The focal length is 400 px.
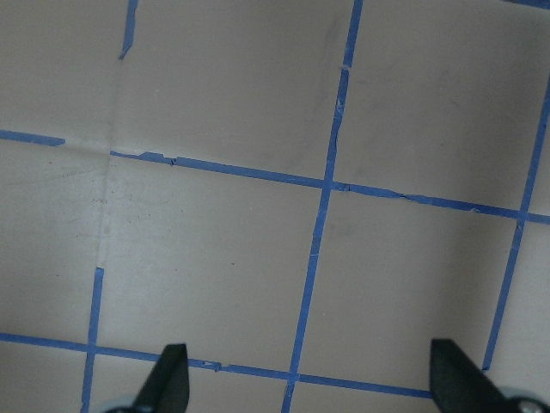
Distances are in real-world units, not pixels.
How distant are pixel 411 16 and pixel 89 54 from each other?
359 mm

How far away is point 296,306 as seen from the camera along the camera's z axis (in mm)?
483

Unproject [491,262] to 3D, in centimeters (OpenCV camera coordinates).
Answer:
(25.9, 6.8, 48.2)

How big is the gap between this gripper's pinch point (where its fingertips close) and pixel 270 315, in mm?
332

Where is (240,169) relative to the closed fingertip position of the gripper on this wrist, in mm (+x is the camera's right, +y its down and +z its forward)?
(-54, -100, 301)

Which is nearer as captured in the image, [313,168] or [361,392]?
[313,168]

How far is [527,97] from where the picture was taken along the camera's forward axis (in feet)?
1.506

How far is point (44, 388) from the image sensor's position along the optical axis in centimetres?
48.7

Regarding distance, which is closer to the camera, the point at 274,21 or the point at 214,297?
the point at 274,21

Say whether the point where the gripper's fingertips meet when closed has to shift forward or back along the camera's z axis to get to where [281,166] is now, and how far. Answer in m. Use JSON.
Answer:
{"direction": "forward", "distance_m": 0.302}

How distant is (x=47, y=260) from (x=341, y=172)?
1.178 feet

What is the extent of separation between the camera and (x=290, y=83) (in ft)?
1.478

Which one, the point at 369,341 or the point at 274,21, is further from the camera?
the point at 369,341

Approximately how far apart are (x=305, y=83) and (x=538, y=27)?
0.272 m

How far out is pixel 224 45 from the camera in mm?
444

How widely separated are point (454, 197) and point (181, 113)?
1.086 ft

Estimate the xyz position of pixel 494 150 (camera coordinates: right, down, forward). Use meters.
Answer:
(0.254, -0.066, 0.466)

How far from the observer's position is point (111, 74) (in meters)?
0.444

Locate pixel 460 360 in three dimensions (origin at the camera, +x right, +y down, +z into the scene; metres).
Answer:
(0.058, 0.049, 0.126)

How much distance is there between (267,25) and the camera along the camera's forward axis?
442 millimetres

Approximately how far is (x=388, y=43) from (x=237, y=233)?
276 mm

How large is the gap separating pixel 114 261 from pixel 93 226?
48 mm

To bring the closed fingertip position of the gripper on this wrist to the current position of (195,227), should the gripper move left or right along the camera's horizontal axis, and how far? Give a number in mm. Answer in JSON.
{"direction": "left", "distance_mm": 107}

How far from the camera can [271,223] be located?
47.0cm

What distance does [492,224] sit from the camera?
0.477m
